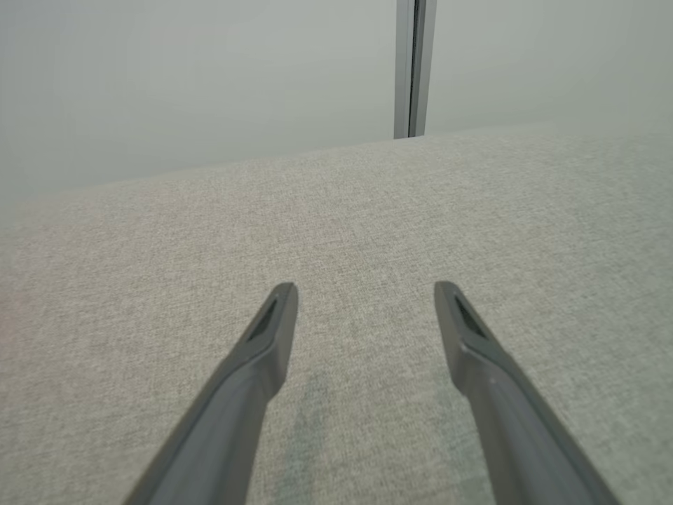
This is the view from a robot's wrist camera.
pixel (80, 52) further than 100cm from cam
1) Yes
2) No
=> 2)
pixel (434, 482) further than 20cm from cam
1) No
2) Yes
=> 1)
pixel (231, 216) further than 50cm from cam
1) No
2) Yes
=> 1)
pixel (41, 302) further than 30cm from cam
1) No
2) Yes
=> 1)
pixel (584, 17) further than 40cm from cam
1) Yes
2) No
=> 1)
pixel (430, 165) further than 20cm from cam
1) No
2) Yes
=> 2)
